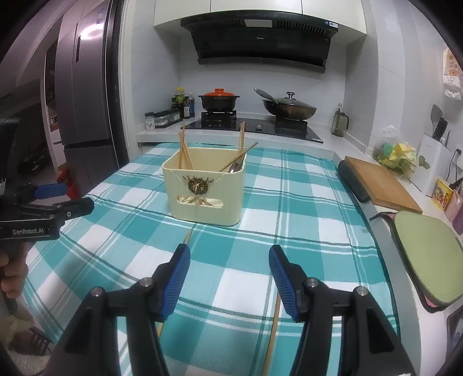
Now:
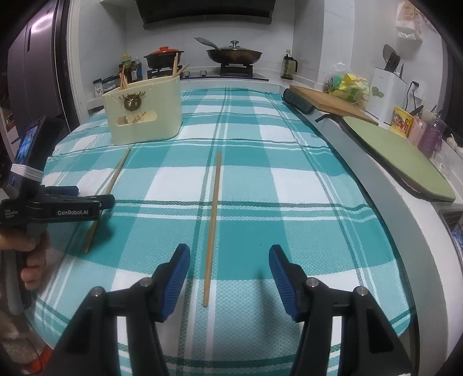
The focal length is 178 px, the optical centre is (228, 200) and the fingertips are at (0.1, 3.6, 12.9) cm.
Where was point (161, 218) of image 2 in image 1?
[228, 328]
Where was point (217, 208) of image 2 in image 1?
[277, 324]
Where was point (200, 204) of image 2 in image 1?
[263, 319]
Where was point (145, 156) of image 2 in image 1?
[208, 247]
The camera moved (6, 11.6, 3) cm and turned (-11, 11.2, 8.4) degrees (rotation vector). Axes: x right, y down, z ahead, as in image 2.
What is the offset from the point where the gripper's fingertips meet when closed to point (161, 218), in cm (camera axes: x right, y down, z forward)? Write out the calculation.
Same point in image 1: (228, 328)
Lens distortion: too large to triangulate
Depth by eye ≈ 19.7 cm
Right of the camera ≈ -7.8 cm
Down from the camera ≈ 2.1 cm
From the fingertips = (right, down, depth) − fingertips = (-7.8, 2.1, 19.7) − (0.1, 3.6, 12.9) = (-7.9, -1.5, 6.8) cm
Between the fingers? no
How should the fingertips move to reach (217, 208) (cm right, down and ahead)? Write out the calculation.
Same point in image 1: (277, 324)
Lens distortion: too large to triangulate
Depth by eye ≈ 21.1 cm
Right of the camera = (x − centre x) × depth ÷ focal length = (217 − 228) × 21.1 ÷ 178 = -1.3 cm
Down from the camera = (y − centre y) × depth ÷ focal length = (208 − 200) × 21.1 ÷ 178 = 0.9 cm
From the fingertips = (right, down, depth) − fingertips = (-1.3, 0.9, 21.1) − (0.1, 3.6, 12.9) = (-1.4, -2.7, 8.2) cm
Between the fingers? no
